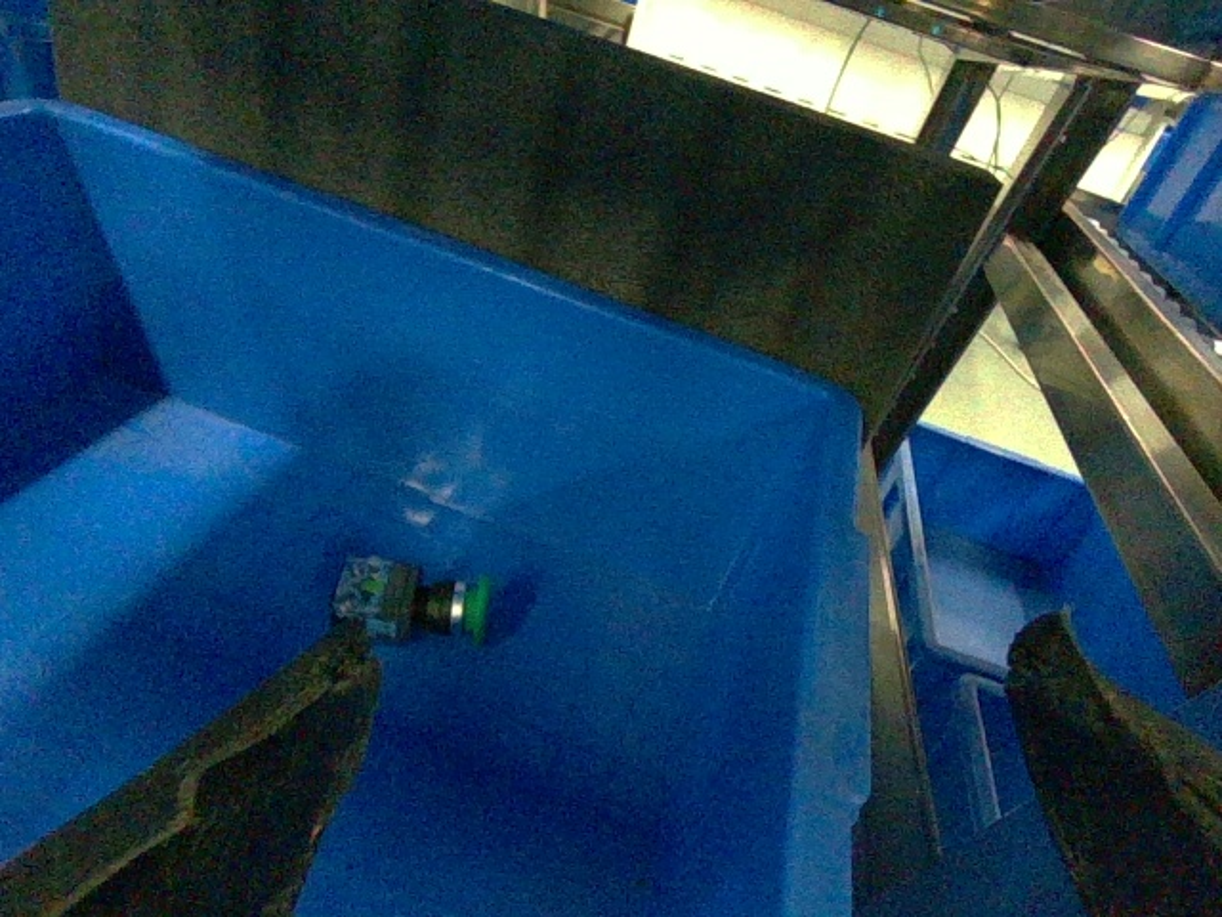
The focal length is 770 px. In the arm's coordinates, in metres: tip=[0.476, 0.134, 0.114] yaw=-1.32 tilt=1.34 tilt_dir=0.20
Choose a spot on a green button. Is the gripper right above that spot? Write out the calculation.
Green button: at (413, 600)
Going straight down, the gripper lands: below the image
Gap right in the image ≈ -0.074 m
Gap up in the image ≈ 0.180 m
Image right, in the arm's axes = (cos(yaw), sin(yaw)) = (cos(-1.32), sin(-1.32)) = (0.248, -0.969)
Image up, in the arm's axes = (-sin(yaw), cos(yaw)) = (0.969, 0.248)
Move = gap right * image right + gap up * image up = -0.074 * (0.248, -0.969) + 0.180 * (0.969, 0.248) = (0.156, 0.116) m
Goal = tip + move = (0.476, 0.134) + (0.156, 0.116) = (0.632, 0.250) m
Length of the move = sqrt(0.156^2 + 0.116^2) = 0.194 m
Lined up (within 0.02 m)? 0.194 >= 0.02, so no
